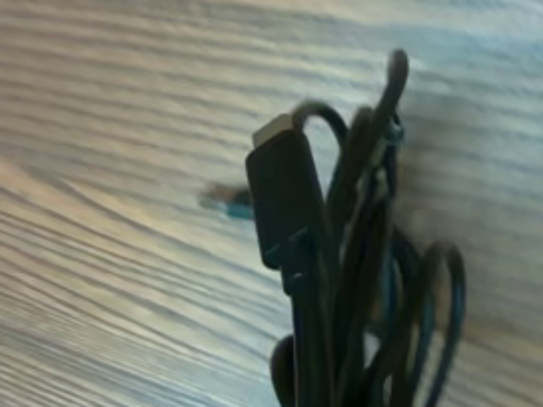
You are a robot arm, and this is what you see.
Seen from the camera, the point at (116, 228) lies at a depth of 0.283 m.
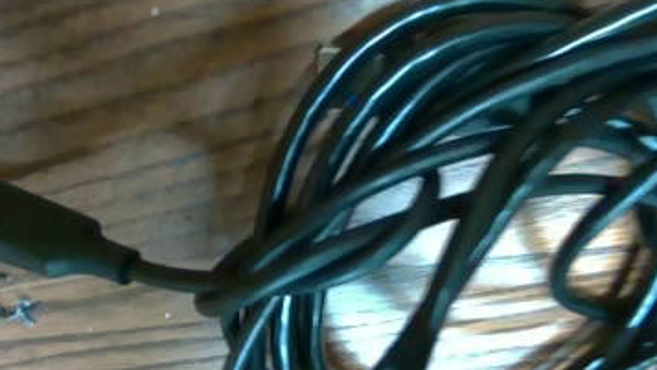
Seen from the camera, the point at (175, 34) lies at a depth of 0.119 m.
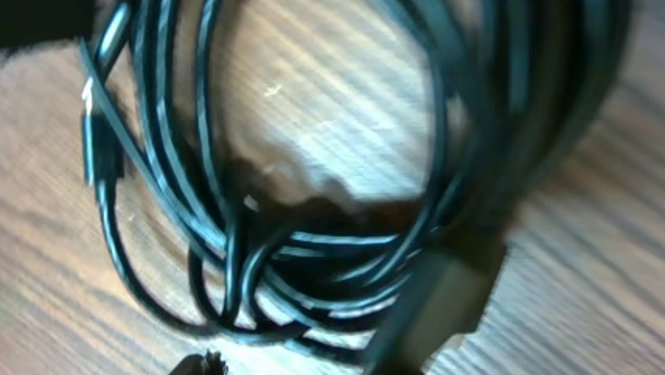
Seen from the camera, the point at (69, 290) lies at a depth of 0.204 m.
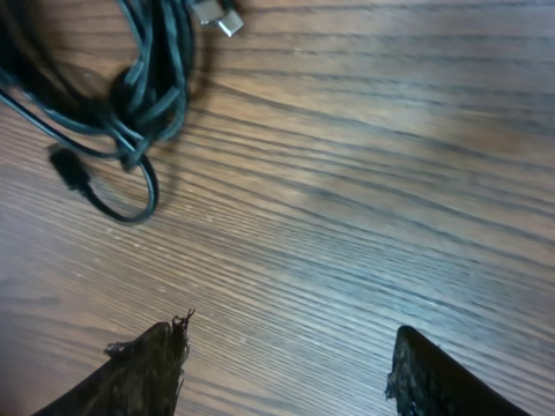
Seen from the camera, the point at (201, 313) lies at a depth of 0.209 m.
